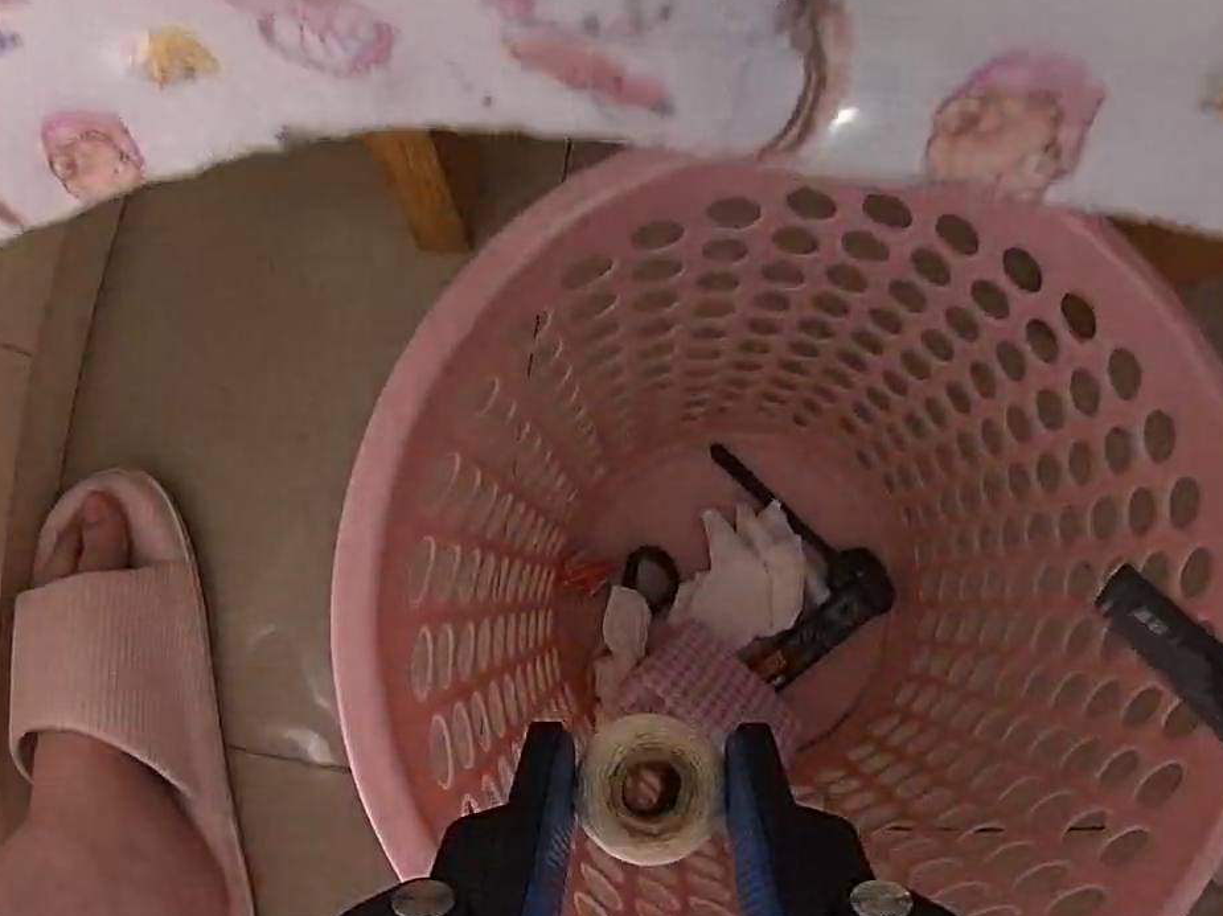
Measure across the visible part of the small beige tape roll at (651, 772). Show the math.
True size ≈ 2.3 cm
Edges: (649, 714), (649, 865)
Size in the image = 865 − 714 = 151 px
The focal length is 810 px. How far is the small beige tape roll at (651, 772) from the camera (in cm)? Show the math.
Depth = focal length × true size / size in the image = 810 × 2.3 / 151 = 12.3 cm
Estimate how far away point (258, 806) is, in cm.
36.1
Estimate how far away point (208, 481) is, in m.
0.363
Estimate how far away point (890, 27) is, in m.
0.072
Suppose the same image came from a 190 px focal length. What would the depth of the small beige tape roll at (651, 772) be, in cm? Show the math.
Depth = focal length × true size / size in the image = 190 × 2.3 / 151 = 2.9 cm
